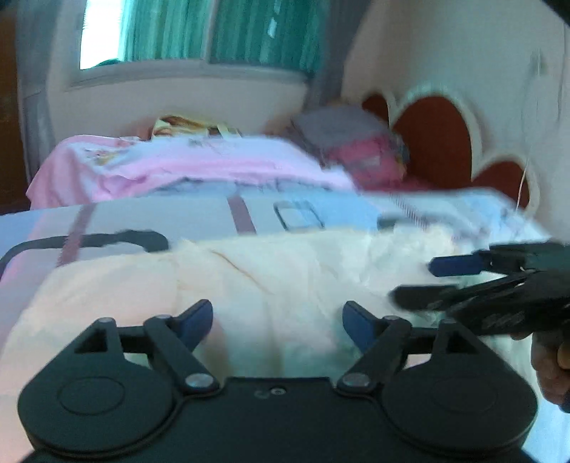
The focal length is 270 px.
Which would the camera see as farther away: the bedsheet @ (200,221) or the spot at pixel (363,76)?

The spot at pixel (363,76) is further away.

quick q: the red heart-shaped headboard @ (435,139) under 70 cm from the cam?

No.

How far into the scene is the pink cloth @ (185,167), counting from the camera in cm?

Approximately 51.1 cm.

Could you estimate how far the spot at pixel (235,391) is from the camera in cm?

I'd say 5.7 cm.

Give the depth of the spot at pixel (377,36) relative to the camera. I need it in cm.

I'd say 146.4 cm.

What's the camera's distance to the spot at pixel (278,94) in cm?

It's about 157.9 cm away.

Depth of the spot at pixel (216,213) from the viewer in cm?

The spot at pixel (216,213) sits about 38.1 cm away.

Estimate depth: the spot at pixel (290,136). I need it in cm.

About 149.4 cm.

